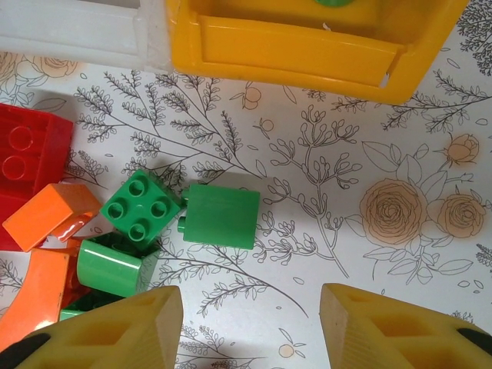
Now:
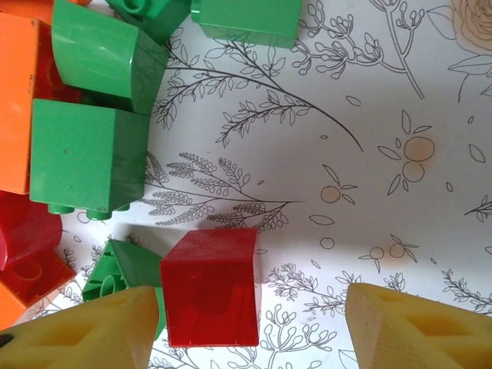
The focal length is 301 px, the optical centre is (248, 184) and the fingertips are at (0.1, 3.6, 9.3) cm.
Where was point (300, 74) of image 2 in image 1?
[259, 262]
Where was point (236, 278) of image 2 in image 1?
out of view
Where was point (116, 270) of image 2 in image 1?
out of view
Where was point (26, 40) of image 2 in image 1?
[59, 268]
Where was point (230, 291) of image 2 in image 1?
out of view
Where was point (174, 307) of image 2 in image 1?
out of view
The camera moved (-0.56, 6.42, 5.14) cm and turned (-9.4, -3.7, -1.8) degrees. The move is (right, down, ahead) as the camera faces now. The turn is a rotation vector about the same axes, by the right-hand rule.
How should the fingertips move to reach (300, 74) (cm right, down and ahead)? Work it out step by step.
In image 1: (259, 262)
Lens distortion: small
Without the rotation = (259, 262) rotated by (9.4, 3.7, 1.8) degrees = (276, 212)
Shift in y = 212 - 74 = 138 px
Pixels from centre = 212 - 184 = 28 px
Depth = (focal length * move down - pixels from centre * move ahead) / shift = (301 * 6.42 - 28 * 5.14) / 138 = (1932.42 - 143.92) / 138 = 1788.5 / 138 = 13.0 cm
Right of the camera = (x - centre x) * depth / focal length = (300 - 248) * 13.0 / 301 = 2.2 cm
Down from the camera = (y - centre y) * depth / focal length = (74 - 184) * 13.0 / 301 = -4.8 cm
Offset = (right, down, depth) - fingertips = (2.2, -4.8, 13.0) - (0.1, 3.6, 9.3) = (2.1, -8.4, 3.7) cm
Is that point where the fingertips would close? no
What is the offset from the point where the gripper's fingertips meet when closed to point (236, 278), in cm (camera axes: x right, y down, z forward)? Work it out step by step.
In image 1: out of view, so can't triangulate
Depth ~ 9.9 cm
Right of the camera = (x - centre x) * depth / focal length = (236 - 248) * 9.9 / 301 = -0.4 cm
Down from the camera = (y - centre y) * depth / focal length = (278 - 184) * 9.9 / 301 = 3.1 cm
Offset = (right, down, depth) - fingertips = (-0.4, 3.1, 9.9) - (0.1, 3.6, 9.3) = (-0.5, -0.5, 0.6) cm
Is that point where the fingertips would close? maybe
